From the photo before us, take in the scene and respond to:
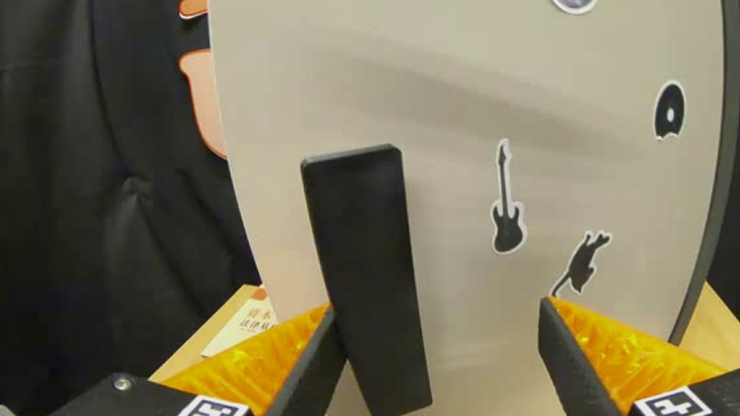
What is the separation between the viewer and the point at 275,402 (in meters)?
0.098

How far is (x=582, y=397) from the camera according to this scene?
97mm

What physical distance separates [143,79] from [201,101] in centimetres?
18.7

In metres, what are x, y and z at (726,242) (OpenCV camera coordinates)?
(0.820, 0.144, 0.759)

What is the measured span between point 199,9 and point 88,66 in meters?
0.375

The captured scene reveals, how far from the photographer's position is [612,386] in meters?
0.090

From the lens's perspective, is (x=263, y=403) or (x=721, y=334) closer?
(x=263, y=403)

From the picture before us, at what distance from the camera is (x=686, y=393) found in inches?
2.67

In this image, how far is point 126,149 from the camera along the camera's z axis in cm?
96.5

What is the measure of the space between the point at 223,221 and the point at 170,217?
6.30 inches

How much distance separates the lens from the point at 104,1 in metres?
0.816

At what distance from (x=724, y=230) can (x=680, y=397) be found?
1008 mm

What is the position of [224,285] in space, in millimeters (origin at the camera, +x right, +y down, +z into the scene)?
(-386, 247, 1082)

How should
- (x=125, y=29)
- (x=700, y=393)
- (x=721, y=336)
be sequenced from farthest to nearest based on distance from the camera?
(x=125, y=29) → (x=721, y=336) → (x=700, y=393)

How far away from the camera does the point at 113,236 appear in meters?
0.985

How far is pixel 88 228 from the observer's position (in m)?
0.939

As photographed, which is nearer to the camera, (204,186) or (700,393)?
(700,393)
